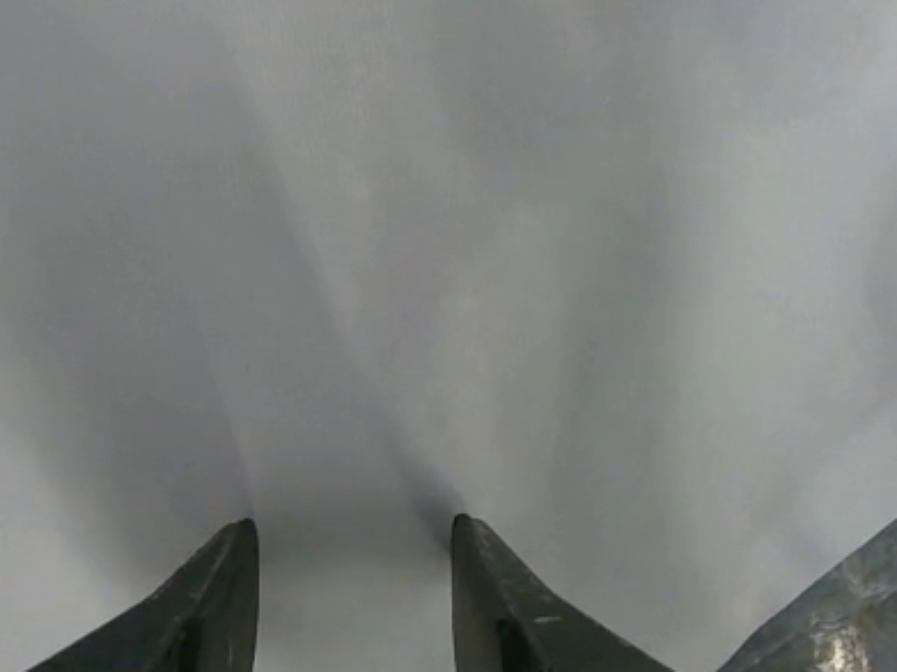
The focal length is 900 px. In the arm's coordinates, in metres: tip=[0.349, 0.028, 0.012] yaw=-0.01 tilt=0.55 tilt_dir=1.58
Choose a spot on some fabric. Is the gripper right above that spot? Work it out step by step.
Fabric: pixel (618, 214)
Spot straight below the gripper: (354, 529)
Offset right in the image ≈ 0.039 m
Offset up in the image ≈ 0.051 m
Image right, in the arm's axes = (cos(yaw), sin(yaw)) = (cos(-0.01), sin(-0.01)) = (1.000, -0.010)
Image up, in the arm's axes = (-sin(yaw), cos(yaw)) = (0.010, 1.000)
Move = offset right × image right + offset up × image up = 0.039 × (1.000, -0.010) + 0.051 × (0.010, 1.000) = (0.040, 0.051) m
Goal = tip + move = (0.349, 0.028) + (0.040, 0.051) = (0.389, 0.079) m
Length of the move = √(0.040² + 0.051²) = 0.065 m
Lined up (within 0.02 m)? 0.065 ≥ 0.02, so no
